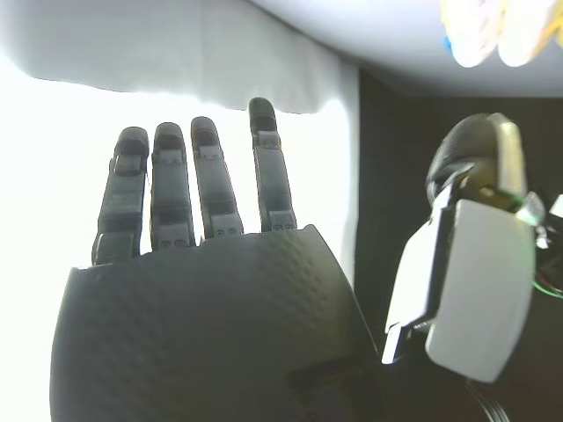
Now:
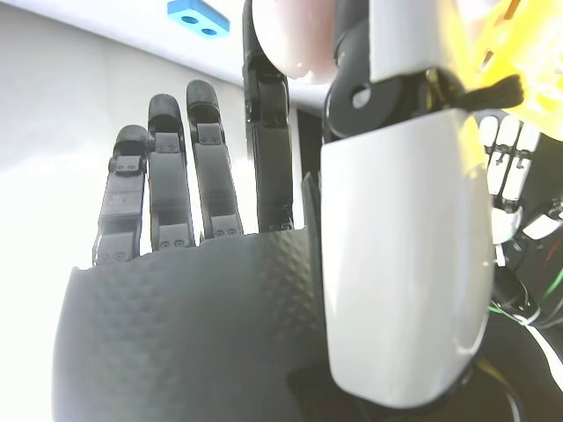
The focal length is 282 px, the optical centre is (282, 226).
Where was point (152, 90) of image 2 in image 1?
[241, 65]
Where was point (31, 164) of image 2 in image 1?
[143, 122]
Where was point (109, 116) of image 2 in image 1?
[205, 85]
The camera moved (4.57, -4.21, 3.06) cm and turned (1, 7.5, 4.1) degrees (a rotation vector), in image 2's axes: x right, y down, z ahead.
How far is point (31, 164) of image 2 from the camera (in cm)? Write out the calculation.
Match in image 1: (143, 122)
Lens distortion: too large to triangulate
Estimated depth ≈ 28.1 cm
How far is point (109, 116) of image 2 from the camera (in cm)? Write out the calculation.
Match in image 1: (205, 85)
Lens distortion: too large to triangulate
Estimated depth ≈ 33.6 cm
